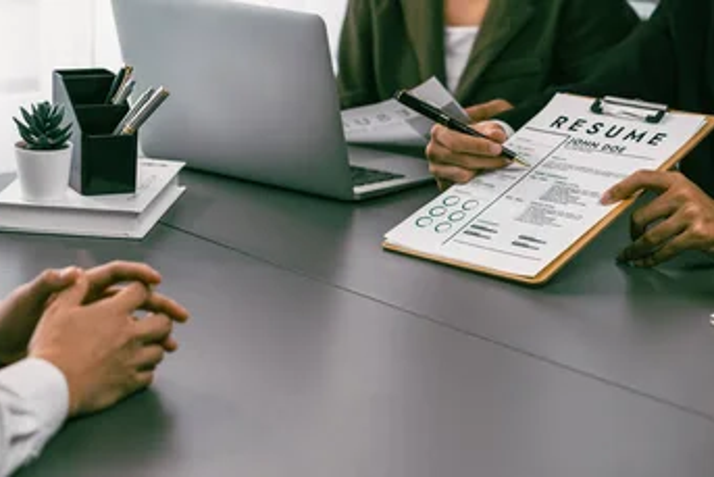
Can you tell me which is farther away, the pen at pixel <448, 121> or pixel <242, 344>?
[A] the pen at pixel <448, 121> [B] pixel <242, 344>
A
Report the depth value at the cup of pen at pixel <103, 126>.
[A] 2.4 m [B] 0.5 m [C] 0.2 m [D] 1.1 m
A
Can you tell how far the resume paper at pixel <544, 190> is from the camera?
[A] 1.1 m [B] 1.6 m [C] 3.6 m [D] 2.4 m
D
